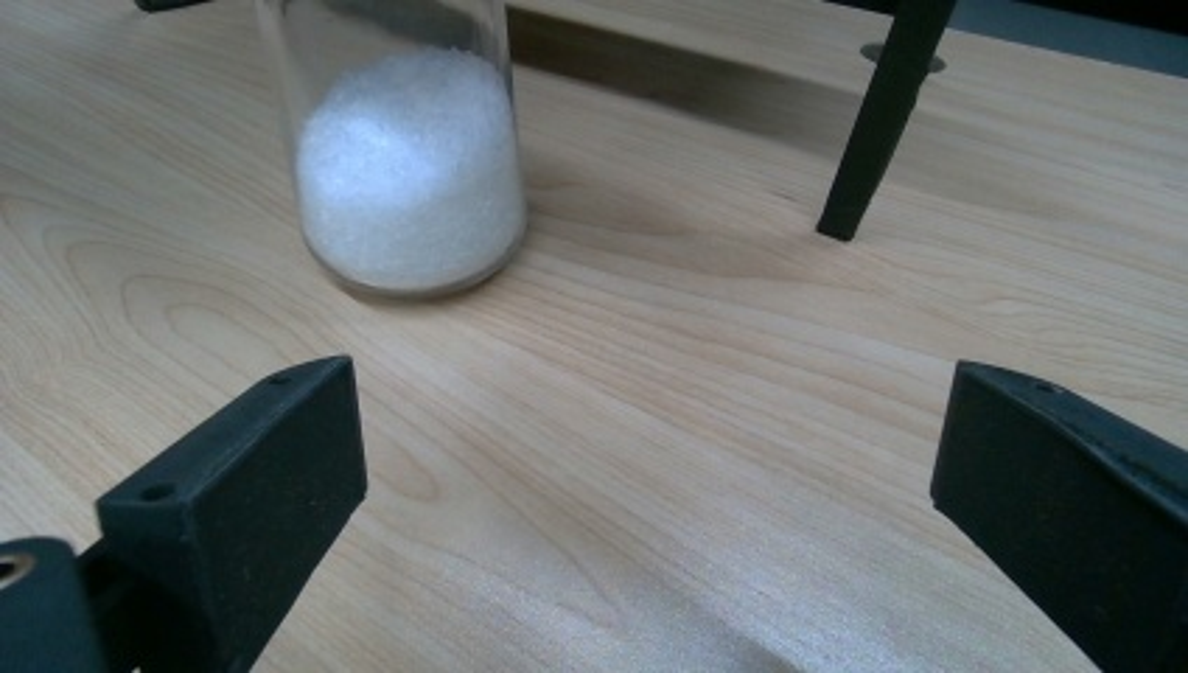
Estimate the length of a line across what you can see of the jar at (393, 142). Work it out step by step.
Physical size: about 5.0 cm
Edges: (289, 154), (514, 130)
Size in pixels = sqrt((514 - 289)^2 + (154 - 130)^2) = 226 px
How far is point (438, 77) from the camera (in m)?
0.124
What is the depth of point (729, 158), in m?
0.214
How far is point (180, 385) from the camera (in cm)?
12.6
